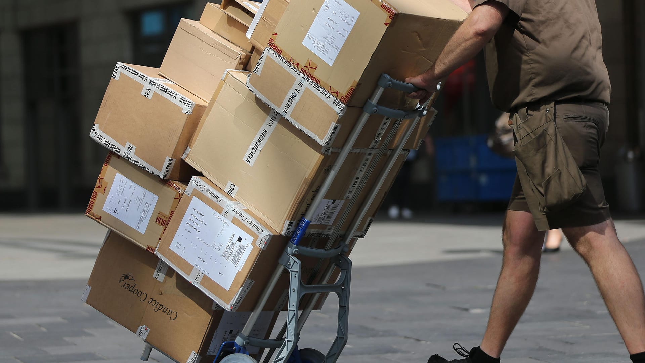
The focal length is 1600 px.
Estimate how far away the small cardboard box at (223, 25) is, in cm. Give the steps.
Edge pixels: (201, 15), (253, 47)
Actual span ~ 24.3 cm
Span in pixels = sqrt((253 - 201)**2 + (47 - 15)**2) = 61 px
Depth = focal length * actual span / span in pixels = 1600 * 24.3 / 61 = 637.4 cm
